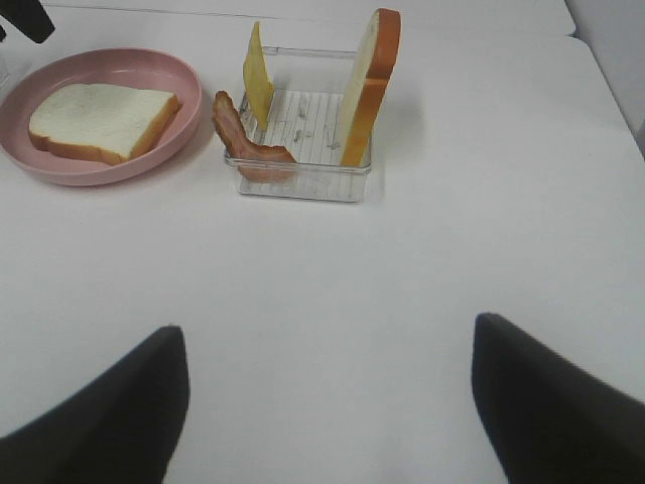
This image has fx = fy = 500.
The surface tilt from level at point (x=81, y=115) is 3°.
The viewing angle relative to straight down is 38°.
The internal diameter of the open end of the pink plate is 0.20 meters.
